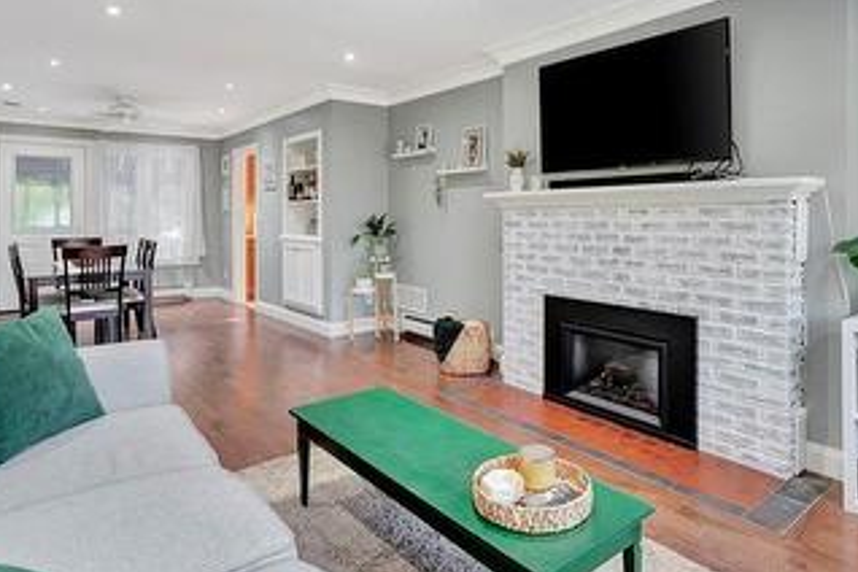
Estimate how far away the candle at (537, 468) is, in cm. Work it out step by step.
Edge pixels: (537, 444), (537, 492)
True size ≈ 13.0 cm
Apparent size = 492 - 444 = 48 px
Focal length ≈ 570 px
Depth = focal length · true size / apparent size = 570 · 13.0 / 48 = 154.4 cm
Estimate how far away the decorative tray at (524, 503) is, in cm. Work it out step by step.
Edge pixels: (470, 489), (594, 499)
True size ≈ 31.1 cm
Apparent size = √((594 - 470)² + (499 - 489)²) = 124 px
Depth = focal length · true size / apparent size = 570 · 31.1 / 124 = 143.0 cm
